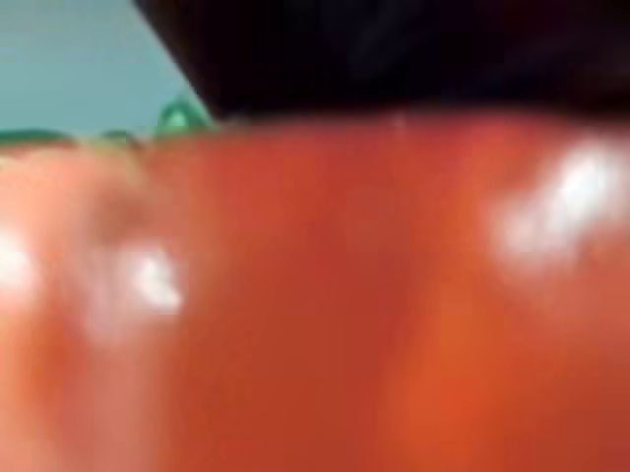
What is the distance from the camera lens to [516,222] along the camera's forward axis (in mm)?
80

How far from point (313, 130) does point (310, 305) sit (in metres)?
0.047

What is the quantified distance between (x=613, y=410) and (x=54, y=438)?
14.3cm

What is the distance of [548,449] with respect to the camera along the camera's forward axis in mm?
71

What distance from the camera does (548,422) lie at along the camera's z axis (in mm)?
71

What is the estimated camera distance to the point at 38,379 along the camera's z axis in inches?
3.18

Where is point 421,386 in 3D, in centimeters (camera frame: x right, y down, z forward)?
(2.5, 3.5, 7.4)

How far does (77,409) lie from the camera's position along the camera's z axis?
0.079 m

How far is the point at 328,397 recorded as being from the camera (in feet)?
0.246

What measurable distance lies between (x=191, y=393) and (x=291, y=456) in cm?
3.0

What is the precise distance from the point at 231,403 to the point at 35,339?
2.34 inches

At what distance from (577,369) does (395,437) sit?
0.048 m

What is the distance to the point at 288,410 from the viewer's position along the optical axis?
7.5cm

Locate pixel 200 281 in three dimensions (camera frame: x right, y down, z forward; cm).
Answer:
(-3.4, 1.0, 8.3)

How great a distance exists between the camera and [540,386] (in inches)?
2.86

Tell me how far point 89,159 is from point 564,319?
12.9cm

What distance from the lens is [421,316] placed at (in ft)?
0.255

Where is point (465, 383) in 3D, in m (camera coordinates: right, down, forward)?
(0.035, 0.034, 0.074)
